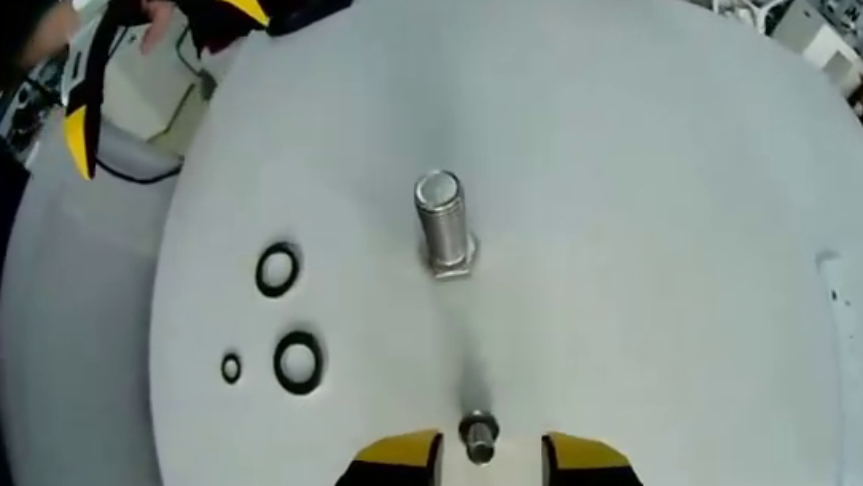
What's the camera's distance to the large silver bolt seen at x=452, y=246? 15.2 cm
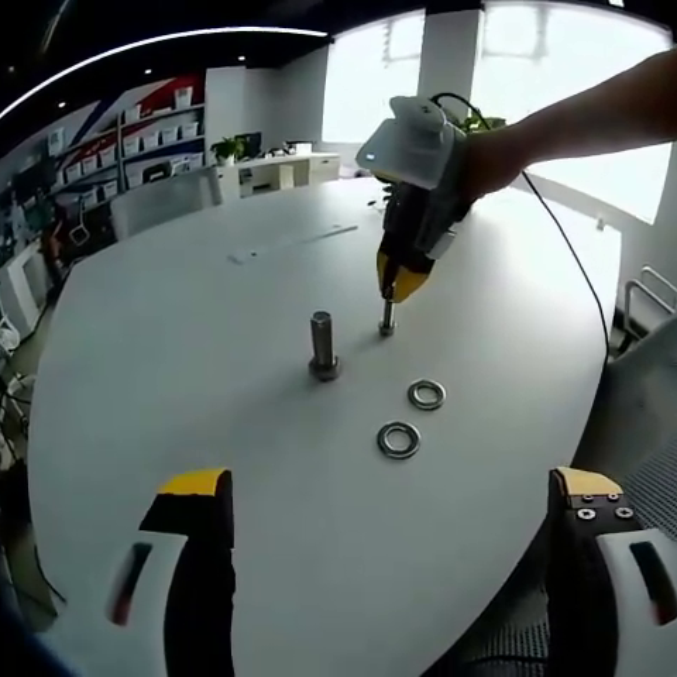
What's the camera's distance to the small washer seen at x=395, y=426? 25.1 cm
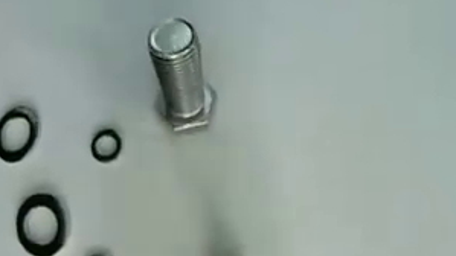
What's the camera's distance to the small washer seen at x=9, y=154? 17.0 cm
